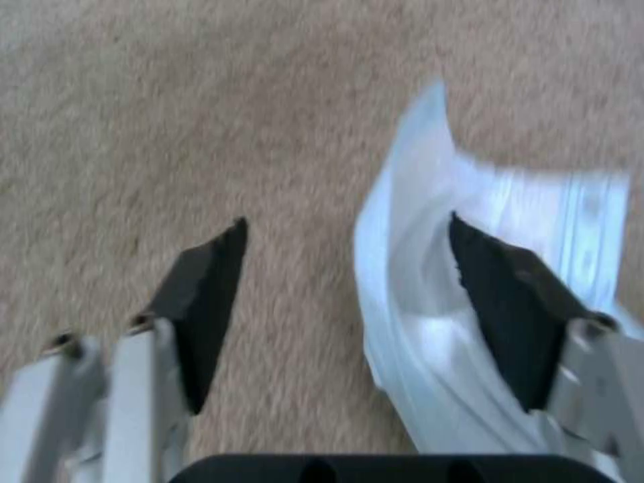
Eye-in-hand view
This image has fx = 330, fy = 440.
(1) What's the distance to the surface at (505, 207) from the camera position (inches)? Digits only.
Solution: 5.3
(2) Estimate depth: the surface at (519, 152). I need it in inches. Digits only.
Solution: 6.1
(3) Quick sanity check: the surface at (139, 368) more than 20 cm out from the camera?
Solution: No
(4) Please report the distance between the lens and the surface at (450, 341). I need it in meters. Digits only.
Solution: 0.117
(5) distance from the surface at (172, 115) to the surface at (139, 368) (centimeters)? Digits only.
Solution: 16.8
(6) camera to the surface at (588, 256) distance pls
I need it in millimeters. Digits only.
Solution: 119
